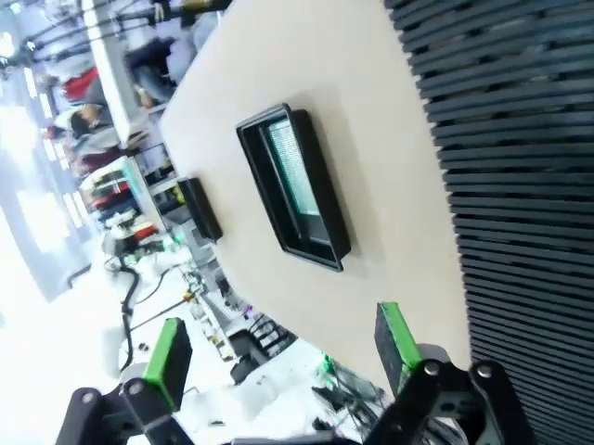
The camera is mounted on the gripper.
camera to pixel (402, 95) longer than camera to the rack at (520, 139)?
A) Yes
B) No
A) Yes

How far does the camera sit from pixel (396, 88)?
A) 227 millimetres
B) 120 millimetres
A) 227 millimetres

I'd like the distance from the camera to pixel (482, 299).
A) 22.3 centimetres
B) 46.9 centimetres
A) 22.3 centimetres

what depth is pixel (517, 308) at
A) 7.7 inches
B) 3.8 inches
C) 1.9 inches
A) 7.7 inches

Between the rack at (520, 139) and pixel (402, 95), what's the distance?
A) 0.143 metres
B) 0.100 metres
B) 0.100 metres

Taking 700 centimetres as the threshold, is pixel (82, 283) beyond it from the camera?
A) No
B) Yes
A) No

